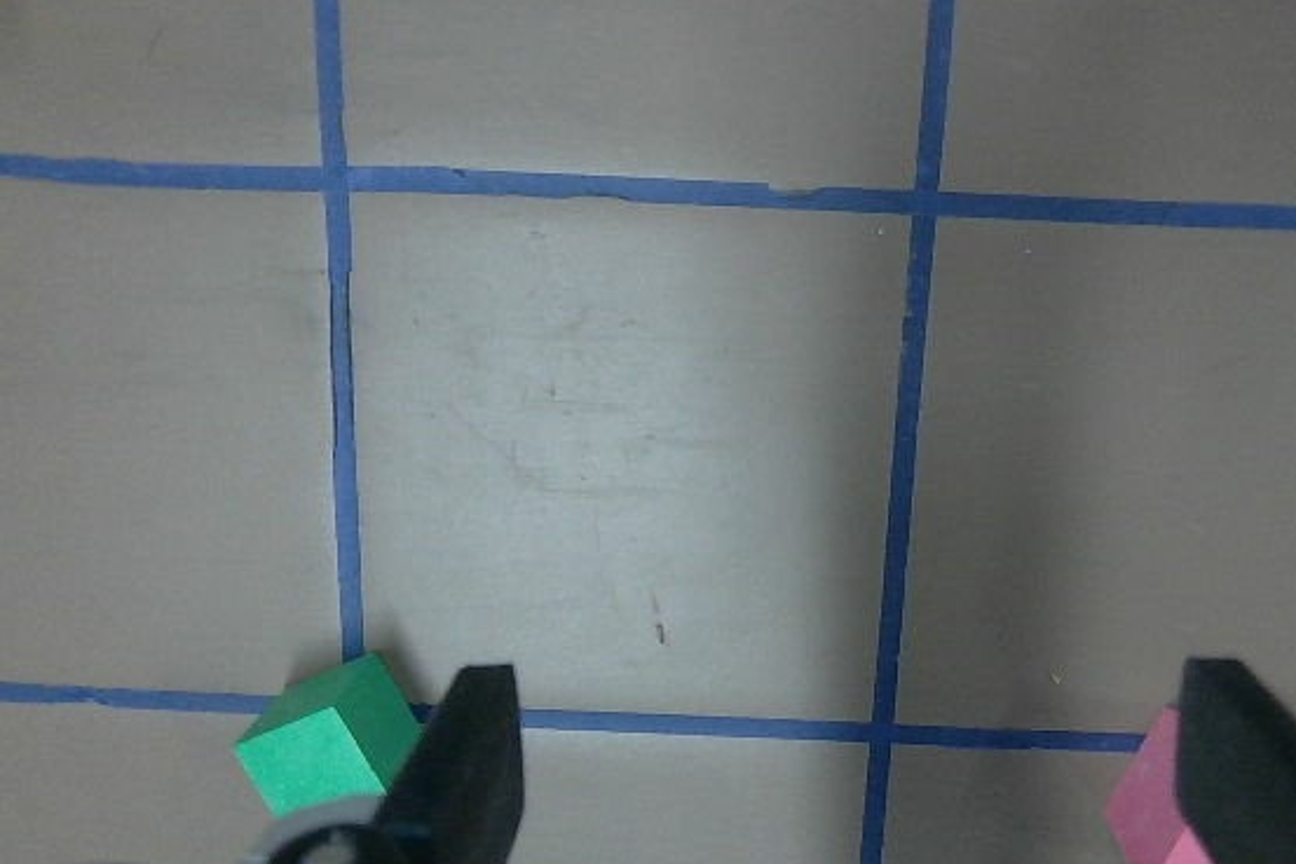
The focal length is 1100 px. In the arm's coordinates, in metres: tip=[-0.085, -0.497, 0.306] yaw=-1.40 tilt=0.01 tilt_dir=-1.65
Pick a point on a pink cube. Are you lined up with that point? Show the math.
Pink cube: pixel (1158, 846)
Going straight down, the gripper lands at: (806, 359)
Gap right in the picture ≈ 0.146 m
Gap up in the picture ≈ -0.202 m
Picture right, in the arm's axes = (cos(yaw), sin(yaw)) = (cos(-1.40), sin(-1.40)) = (0.170, -0.985)
Picture up, in the arm's axes = (-sin(yaw), cos(yaw)) = (0.985, 0.170)
Move = gap right × picture right + gap up × picture up = 0.146 × (0.170, -0.985) + (-0.202) × (0.985, 0.170) = (-0.174, -0.178) m
Target = tip + move = (-0.085, -0.497) + (-0.174, -0.178) = (-0.259, -0.675) m
Length of the move = √((-0.174)² + (-0.178)²) = 0.249 m
Lined up (within 0.02 m)? 0.249 ≥ 0.02, so no
